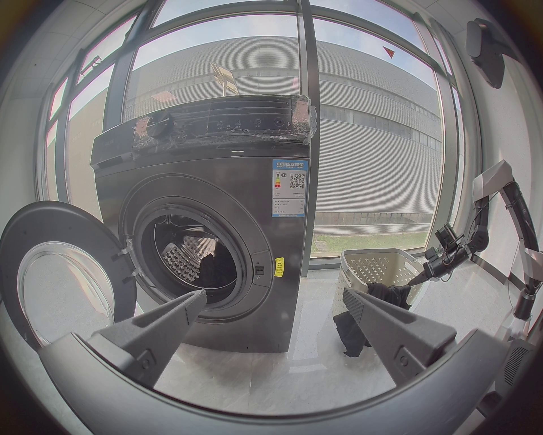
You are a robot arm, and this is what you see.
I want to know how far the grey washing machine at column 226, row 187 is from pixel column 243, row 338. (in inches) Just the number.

20.0

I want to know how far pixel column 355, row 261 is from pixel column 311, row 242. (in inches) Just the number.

11.8

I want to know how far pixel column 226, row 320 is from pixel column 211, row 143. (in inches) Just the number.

19.1

